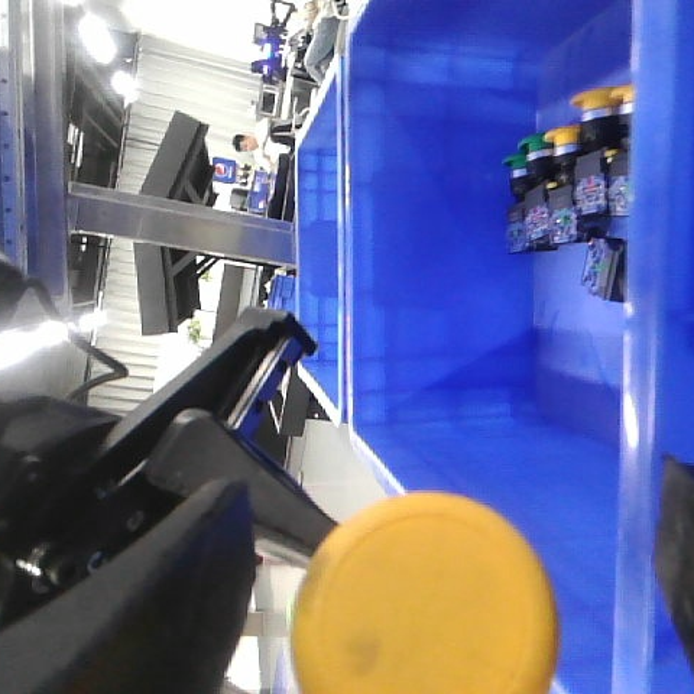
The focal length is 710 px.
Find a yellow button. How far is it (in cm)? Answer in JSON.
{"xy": [425, 596], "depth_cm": 9.5}
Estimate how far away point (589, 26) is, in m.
0.477
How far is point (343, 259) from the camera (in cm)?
57.3
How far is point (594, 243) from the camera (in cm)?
44.4
